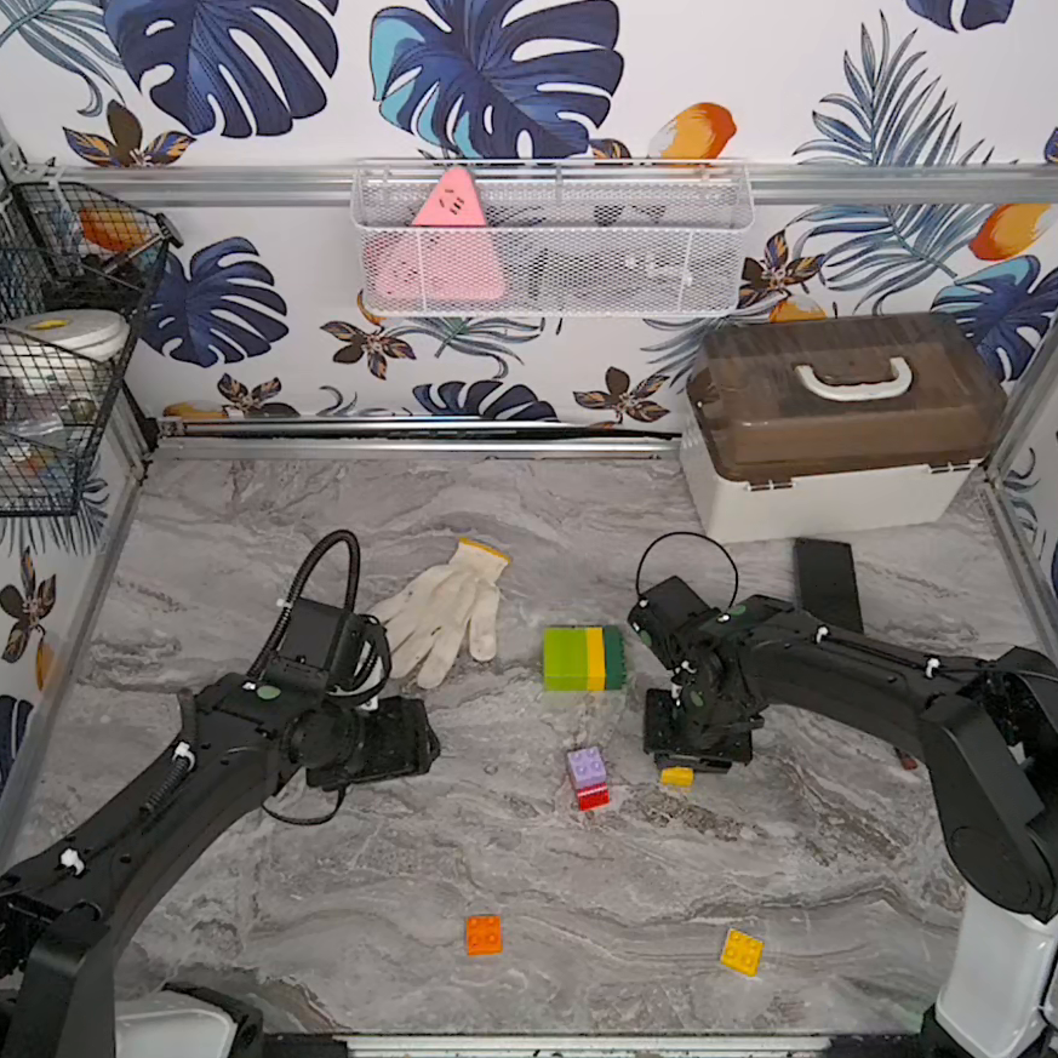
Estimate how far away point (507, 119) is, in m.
0.91
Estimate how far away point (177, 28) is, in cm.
84.2
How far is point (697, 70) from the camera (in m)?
0.87
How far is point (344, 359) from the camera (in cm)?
121.1
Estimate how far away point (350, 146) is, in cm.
93.8
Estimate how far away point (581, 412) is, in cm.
127.8
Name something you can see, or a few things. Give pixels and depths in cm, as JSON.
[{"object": "lime green lego brick", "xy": [564, 650], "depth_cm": 99.6}, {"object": "yellow small lego brick", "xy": [742, 951], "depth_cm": 82.9}, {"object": "brown lid tool box", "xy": [842, 421], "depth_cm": 99.7}, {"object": "pink triangle object", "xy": [447, 258], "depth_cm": 88.5}]
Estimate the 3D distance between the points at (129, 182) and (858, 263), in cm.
81.6
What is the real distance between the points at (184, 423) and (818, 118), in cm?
93.1
